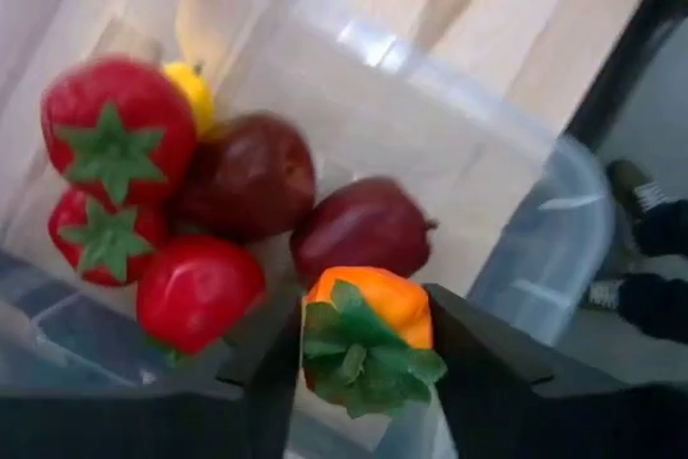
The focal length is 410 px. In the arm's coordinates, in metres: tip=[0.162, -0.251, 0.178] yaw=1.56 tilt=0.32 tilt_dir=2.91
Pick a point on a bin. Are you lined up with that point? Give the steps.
Bin: at (531, 231)
Where the gripper would land: (366, 305)
Error right in the image ≈ 0.163 m
Error up in the image ≈ 0.013 m
Image right, in the arm's axes = (cos(yaw), sin(yaw)) = (cos(1.56), sin(1.56)) = (0.011, 1.000)
Image up, in the arm's axes = (-sin(yaw), cos(yaw)) = (-1.000, 0.011)
Move = error right · image right + error up · image up = 0.163 · (0.011, 1.000) + 0.013 · (-1.000, 0.011) = (-0.011, 0.163) m
Goal = tip + move = (0.162, -0.251) + (-0.011, 0.163) = (0.151, -0.088) m
Length of the move = √((-0.011)² + 0.163²) = 0.163 m
Lined up (within 0.02 m)? 0.163 ≥ 0.02, so no
